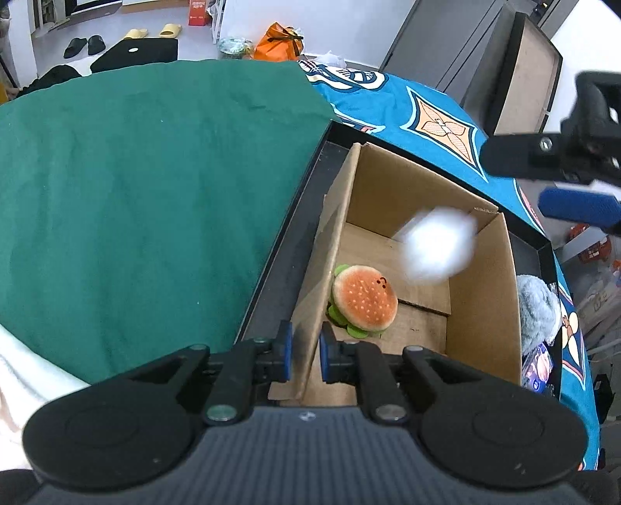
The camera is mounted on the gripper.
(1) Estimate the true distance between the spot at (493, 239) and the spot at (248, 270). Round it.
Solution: roughly 0.21 m
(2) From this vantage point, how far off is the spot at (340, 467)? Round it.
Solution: roughly 0.04 m
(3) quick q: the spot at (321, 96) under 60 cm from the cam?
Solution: yes
